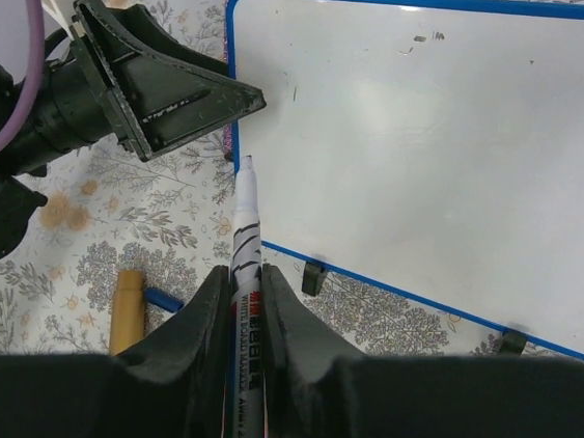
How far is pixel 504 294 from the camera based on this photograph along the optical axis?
31.7cm

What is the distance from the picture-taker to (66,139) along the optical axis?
0.30 m

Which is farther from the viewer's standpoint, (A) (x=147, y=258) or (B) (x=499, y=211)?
(A) (x=147, y=258)

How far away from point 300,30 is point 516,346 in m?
0.26

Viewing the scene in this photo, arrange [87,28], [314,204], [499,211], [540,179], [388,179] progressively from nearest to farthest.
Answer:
[87,28] < [540,179] < [499,211] < [388,179] < [314,204]

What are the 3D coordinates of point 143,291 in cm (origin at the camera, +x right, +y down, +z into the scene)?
(-14.8, 7.2, 43.5)

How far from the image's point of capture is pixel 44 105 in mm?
288

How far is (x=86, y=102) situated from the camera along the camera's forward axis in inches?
11.33

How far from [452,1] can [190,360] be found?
0.24 meters

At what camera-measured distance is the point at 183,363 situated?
0.229 ft

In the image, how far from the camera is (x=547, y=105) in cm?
24.7

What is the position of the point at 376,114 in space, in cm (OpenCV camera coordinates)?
(5.2, -6.6, 29.1)

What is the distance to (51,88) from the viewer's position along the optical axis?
287 millimetres

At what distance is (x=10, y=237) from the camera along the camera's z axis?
309 millimetres

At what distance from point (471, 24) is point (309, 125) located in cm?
11.6

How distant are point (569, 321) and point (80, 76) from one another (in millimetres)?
357

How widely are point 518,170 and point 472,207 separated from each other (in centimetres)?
3.5

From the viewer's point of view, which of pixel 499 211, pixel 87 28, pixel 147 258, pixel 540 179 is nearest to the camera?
pixel 87 28

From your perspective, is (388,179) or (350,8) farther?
(388,179)

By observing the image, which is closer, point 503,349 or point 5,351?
point 503,349

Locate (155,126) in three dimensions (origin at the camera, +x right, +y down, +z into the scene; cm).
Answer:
(-8.8, -5.9, 28.0)

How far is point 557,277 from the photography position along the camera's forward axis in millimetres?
294

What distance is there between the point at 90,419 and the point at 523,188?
0.945 feet
